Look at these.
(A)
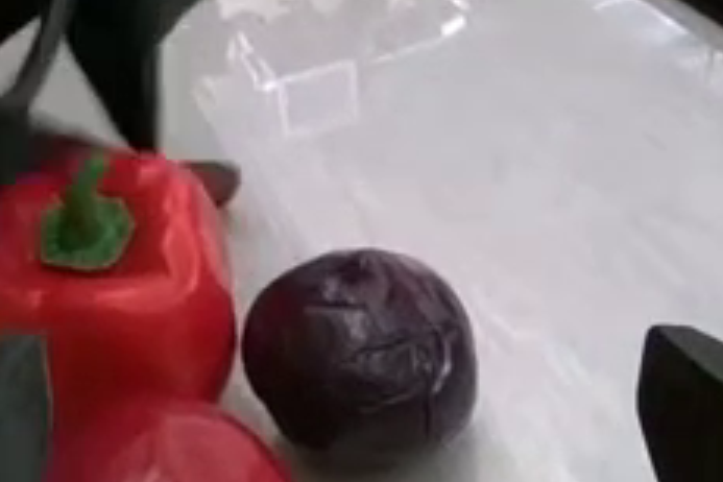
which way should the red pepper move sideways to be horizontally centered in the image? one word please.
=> right
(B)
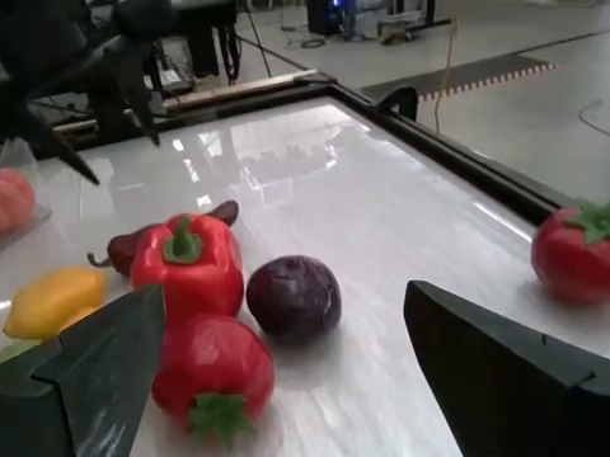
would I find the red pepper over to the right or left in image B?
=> left
